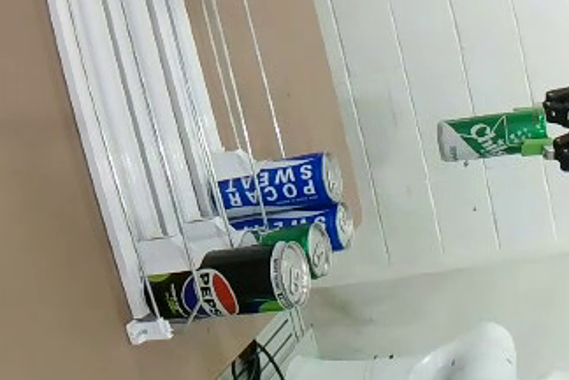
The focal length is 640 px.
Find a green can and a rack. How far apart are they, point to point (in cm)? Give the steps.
Green can: pixel (496, 134), depth ~ 71.6 cm
Rack: pixel (139, 67), depth ~ 57.9 cm
Gap in the image plane ~ 38.4 cm
Depth gap = 71.6 - 57.9 = 13.7 cm
Distance = sqrt(gap in the image plane**2 + depth gap**2) = sqrt(38.4**2 + 13.7**2) = 40.8 cm
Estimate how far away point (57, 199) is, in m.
0.47
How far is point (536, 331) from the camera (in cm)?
205.3
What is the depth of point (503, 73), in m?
1.88
